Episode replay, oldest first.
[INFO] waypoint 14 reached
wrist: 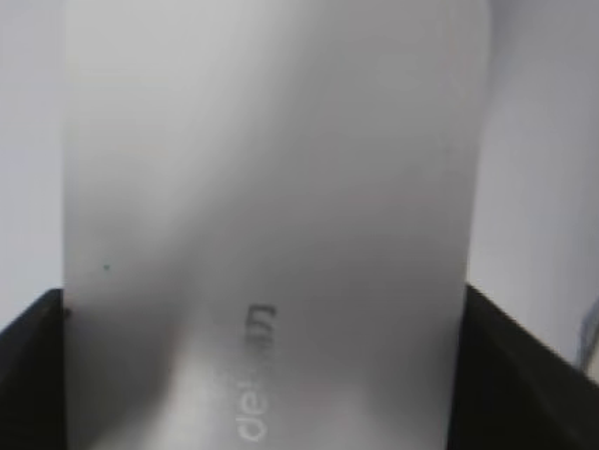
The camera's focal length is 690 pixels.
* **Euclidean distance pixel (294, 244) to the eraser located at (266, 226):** 0.005 m
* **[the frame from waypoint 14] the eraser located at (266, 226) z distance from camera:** 0.100 m
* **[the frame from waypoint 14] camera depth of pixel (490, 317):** 0.106 m
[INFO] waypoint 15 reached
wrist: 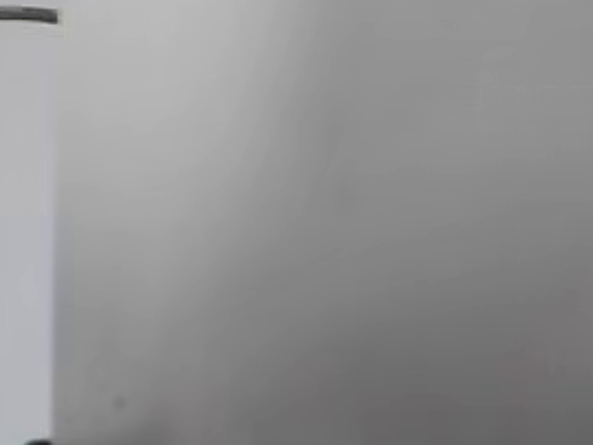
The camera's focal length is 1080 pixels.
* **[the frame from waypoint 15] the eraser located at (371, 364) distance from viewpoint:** 0.102 m
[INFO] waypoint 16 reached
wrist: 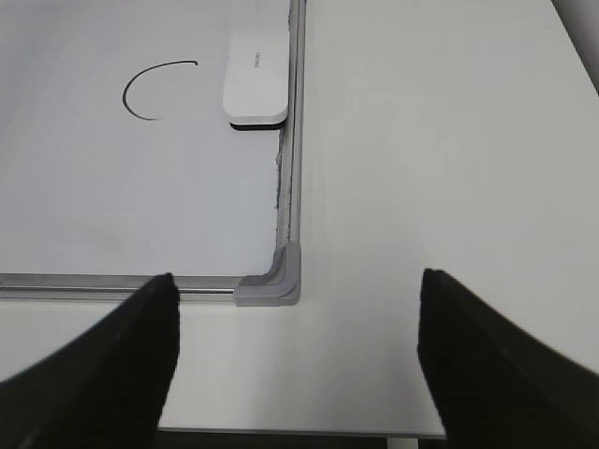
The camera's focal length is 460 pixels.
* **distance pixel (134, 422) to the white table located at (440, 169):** 0.362 m
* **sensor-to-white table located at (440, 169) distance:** 0.409 m
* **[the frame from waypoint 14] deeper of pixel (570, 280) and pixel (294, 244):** pixel (570, 280)
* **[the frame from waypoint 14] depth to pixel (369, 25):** 0.094 m
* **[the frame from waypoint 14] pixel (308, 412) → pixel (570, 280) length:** 0.146 m
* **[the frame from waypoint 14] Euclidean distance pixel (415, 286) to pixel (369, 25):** 0.038 m
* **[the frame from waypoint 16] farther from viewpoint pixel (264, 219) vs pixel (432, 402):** pixel (264, 219)
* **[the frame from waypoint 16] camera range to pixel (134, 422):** 0.091 m
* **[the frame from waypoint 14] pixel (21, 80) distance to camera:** 0.222 m
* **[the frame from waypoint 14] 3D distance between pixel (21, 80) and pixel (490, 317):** 0.178 m
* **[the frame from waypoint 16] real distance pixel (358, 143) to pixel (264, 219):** 0.121 m
